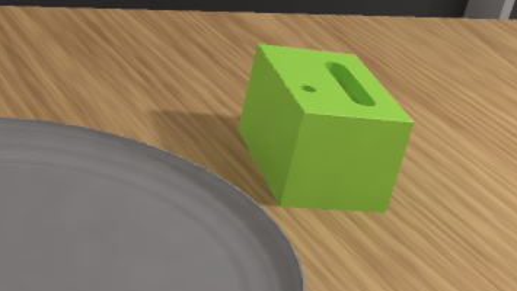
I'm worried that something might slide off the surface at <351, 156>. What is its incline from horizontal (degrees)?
90 degrees.
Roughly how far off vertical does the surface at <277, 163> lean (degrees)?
0 degrees.
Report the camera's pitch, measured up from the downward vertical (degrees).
65 degrees.
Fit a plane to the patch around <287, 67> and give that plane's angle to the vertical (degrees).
90 degrees.
